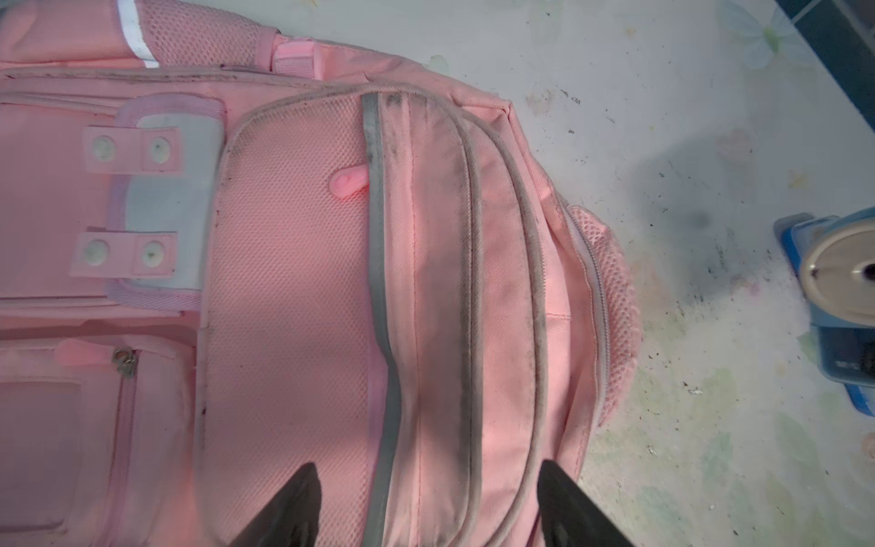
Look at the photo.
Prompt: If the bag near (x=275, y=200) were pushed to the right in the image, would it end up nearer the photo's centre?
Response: Yes.

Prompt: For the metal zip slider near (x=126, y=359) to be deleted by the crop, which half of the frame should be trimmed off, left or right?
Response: Left.

